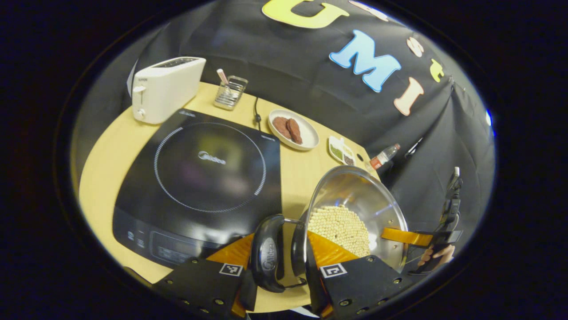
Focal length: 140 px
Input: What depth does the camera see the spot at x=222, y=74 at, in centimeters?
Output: About 30.6 cm from the camera.
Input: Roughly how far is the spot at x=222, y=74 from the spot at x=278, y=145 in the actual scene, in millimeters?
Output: Somewhere around 294 mm.
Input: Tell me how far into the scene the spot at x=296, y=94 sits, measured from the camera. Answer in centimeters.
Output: It's about 61.2 cm away.
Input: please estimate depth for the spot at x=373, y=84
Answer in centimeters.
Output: Looks like 52.7 cm.
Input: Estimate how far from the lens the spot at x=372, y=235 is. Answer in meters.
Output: It's roughly 0.209 m from the lens.
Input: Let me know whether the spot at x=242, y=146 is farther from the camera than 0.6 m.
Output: No.
